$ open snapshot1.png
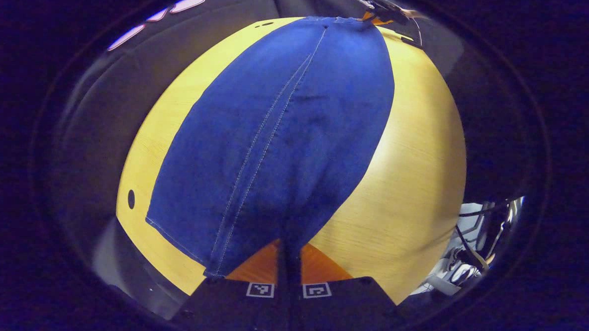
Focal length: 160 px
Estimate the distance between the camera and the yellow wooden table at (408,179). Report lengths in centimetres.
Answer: 15.4
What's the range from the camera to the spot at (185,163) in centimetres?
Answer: 20.7
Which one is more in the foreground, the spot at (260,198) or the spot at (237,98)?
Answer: spot at (260,198)
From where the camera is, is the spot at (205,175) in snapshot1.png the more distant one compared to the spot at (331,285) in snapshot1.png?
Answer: Yes
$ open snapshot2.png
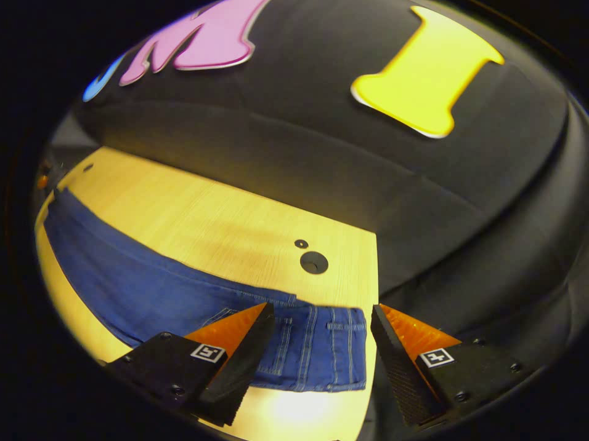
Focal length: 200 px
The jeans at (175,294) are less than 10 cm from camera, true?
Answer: No
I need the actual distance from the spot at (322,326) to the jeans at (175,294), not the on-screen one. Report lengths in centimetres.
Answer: 25.5
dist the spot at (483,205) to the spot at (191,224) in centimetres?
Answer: 63.2
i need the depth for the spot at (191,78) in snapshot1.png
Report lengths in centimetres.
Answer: 32.4
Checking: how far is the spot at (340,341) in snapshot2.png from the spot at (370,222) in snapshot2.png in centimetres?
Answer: 31.1
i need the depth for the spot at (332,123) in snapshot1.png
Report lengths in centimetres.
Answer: 18.9
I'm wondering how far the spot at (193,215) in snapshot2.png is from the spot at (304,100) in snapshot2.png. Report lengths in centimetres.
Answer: 34.1
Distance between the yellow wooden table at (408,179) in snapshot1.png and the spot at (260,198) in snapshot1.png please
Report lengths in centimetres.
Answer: 18.0
